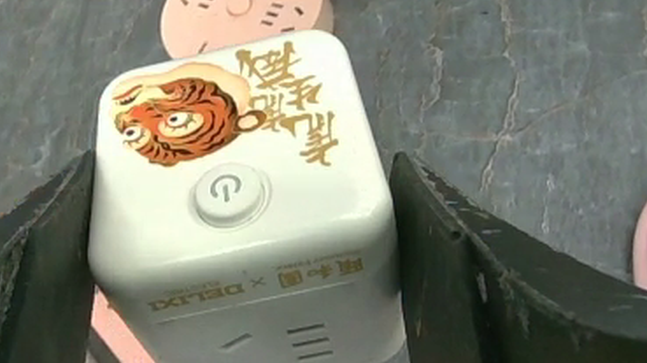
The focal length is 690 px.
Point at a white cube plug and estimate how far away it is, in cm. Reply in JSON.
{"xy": [235, 192], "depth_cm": 12.2}
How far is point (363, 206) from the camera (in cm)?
11.8
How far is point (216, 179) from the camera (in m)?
0.125
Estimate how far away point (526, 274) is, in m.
0.084
